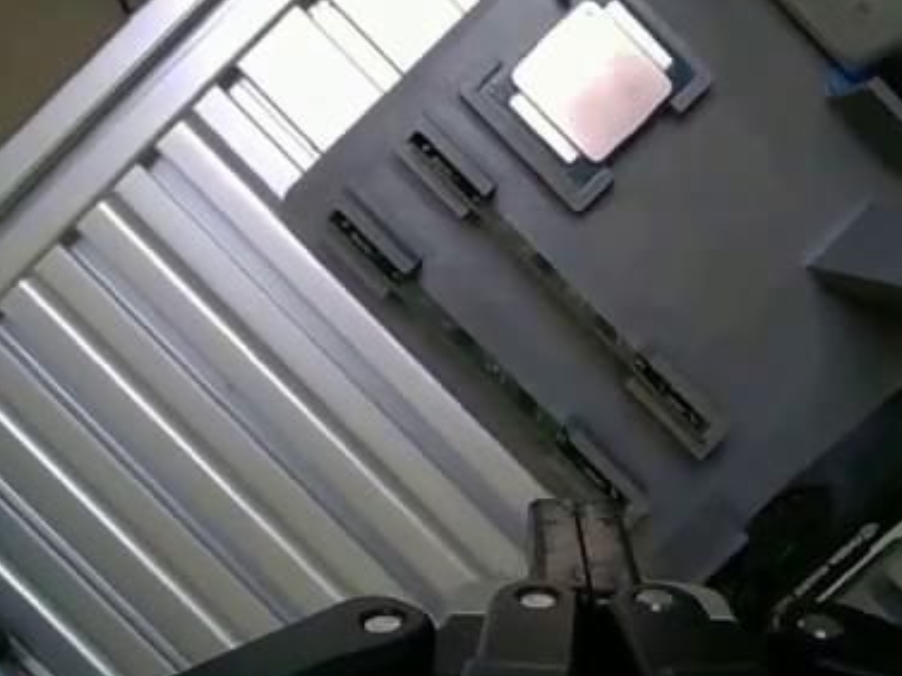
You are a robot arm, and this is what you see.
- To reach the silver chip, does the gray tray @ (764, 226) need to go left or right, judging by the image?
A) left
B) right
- A) left
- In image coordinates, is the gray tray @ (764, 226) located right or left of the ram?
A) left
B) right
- B) right
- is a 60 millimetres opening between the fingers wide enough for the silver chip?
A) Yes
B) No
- A) Yes
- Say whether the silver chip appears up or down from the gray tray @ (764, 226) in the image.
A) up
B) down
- A) up
